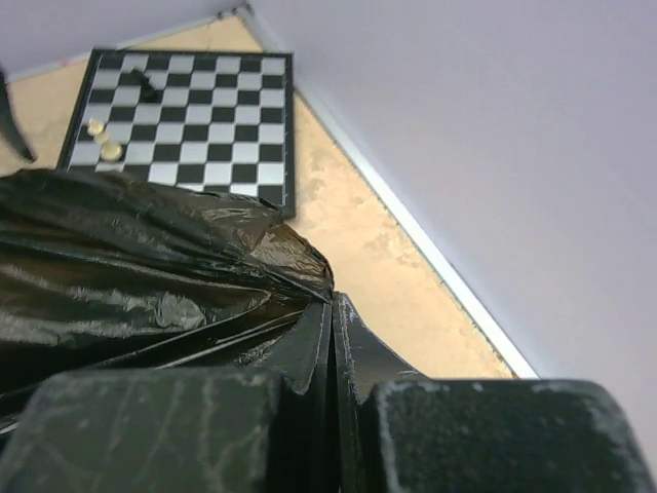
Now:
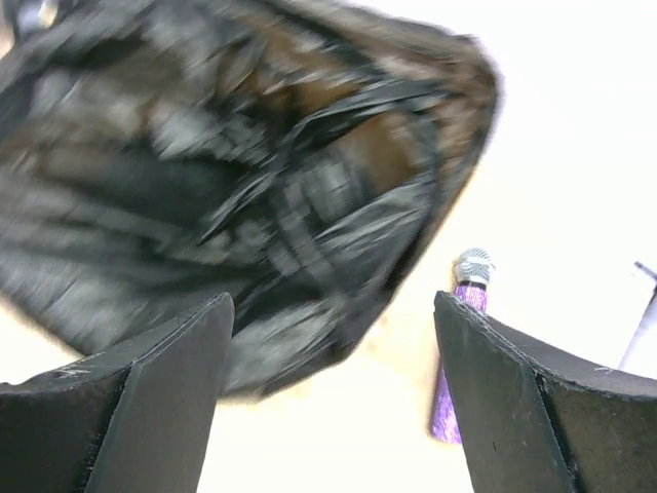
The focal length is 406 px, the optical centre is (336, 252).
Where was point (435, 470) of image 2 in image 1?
out of view
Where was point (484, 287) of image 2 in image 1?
out of view
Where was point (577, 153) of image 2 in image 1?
out of view
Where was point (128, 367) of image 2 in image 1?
on the gripper
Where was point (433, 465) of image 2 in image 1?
out of view
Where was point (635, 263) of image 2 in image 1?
out of view
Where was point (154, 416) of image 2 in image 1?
on the gripper
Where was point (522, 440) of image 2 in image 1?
on the gripper
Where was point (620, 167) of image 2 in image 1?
out of view
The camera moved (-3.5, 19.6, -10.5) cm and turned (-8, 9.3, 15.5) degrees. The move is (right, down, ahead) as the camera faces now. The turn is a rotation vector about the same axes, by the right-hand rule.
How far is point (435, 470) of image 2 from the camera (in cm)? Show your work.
In image 1: out of view, so can't triangulate
Estimated depth ≈ 46.7 cm
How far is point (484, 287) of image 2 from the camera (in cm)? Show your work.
In image 1: out of view, so can't triangulate
Estimated depth ≈ 50.9 cm
